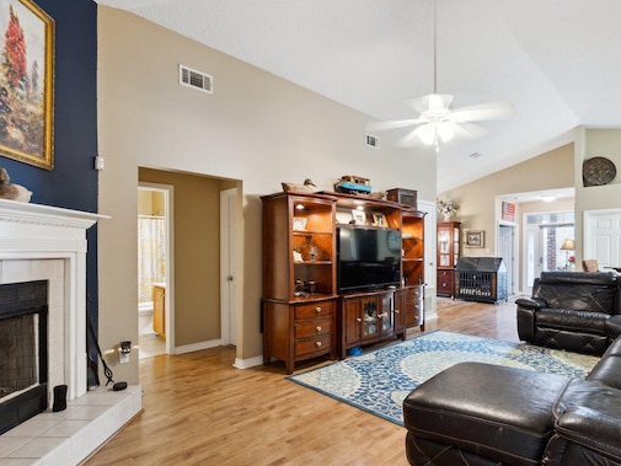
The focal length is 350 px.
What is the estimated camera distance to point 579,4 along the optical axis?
3202 millimetres

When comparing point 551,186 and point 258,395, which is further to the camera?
point 551,186

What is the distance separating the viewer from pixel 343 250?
13.7 ft

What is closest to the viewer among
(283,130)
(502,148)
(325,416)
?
(325,416)

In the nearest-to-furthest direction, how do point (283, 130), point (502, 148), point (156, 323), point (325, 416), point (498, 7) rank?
point (325, 416) → point (498, 7) → point (283, 130) → point (156, 323) → point (502, 148)

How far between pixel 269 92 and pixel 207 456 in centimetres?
358

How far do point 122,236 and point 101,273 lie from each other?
1.13ft

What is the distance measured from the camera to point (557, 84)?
5.02m

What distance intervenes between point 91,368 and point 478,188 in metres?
9.44

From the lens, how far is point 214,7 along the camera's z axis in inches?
120

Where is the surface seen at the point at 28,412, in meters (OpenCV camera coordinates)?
(-1.75, 1.12, 2.23)

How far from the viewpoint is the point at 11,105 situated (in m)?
2.22

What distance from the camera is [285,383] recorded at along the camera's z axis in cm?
338

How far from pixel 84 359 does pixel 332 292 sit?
2392 mm

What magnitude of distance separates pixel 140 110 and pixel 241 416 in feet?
8.91

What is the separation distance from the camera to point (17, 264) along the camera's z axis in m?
2.20

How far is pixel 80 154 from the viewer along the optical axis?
9.11ft

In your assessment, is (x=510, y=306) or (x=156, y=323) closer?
(x=156, y=323)

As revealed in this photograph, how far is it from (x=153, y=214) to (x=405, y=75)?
522 centimetres

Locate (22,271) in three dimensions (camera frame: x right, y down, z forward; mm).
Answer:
(-1771, 236, 2228)

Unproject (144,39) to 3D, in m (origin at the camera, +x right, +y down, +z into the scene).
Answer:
(-1.46, -1.71, 3.18)

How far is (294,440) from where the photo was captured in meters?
2.36

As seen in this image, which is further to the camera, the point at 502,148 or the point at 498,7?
the point at 502,148
